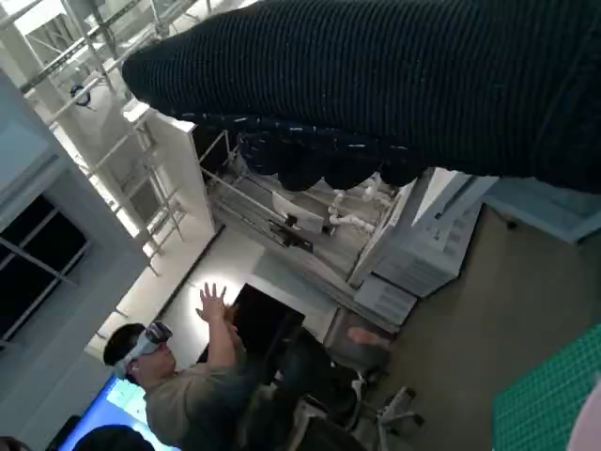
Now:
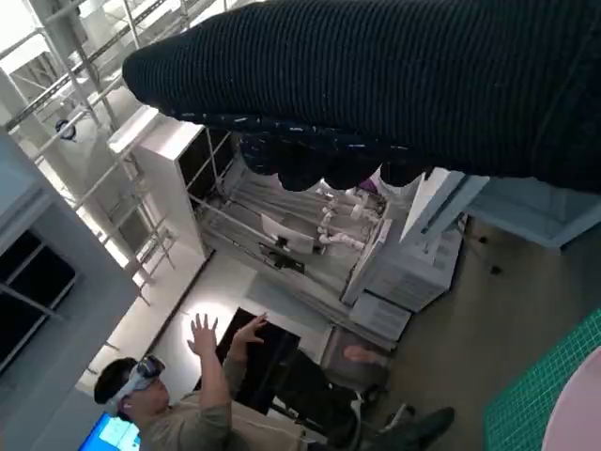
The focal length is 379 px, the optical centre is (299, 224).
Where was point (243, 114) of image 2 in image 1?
on the gripper
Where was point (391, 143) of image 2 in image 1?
on the gripper
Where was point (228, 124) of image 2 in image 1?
on the gripper
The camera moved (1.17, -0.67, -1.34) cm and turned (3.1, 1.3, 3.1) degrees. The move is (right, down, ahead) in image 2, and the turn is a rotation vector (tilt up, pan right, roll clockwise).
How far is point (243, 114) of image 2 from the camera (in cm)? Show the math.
Match in image 1: it moves with the camera, so can't triangulate
Estimated depth ~ 7.8 cm
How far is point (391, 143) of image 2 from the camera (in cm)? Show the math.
Match in image 1: it moves with the camera, so can't triangulate
Estimated depth ~ 6.9 cm
